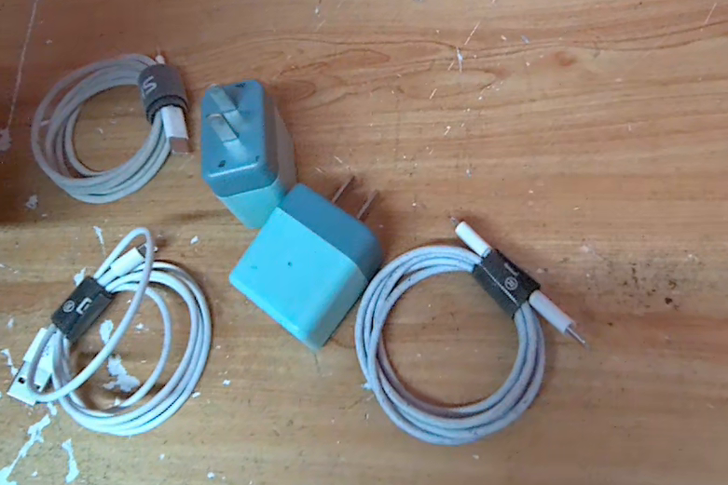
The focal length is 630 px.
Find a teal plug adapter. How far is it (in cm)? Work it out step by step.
Position in the image: (309, 264)
Opposite edges: (269, 217), (364, 288)
Size in pixels = sqrt((364 - 269)**2 + (288 - 217)**2) = 119 px
Real size ~ 4.4 cm
Depth = focal length * real size / size in pixels = 630 * 4.4 / 119 = 23.3 cm
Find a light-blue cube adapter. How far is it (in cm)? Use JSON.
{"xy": [246, 144], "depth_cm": 23.6}
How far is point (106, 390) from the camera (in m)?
0.252
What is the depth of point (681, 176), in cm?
24.7
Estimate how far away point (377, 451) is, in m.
0.223
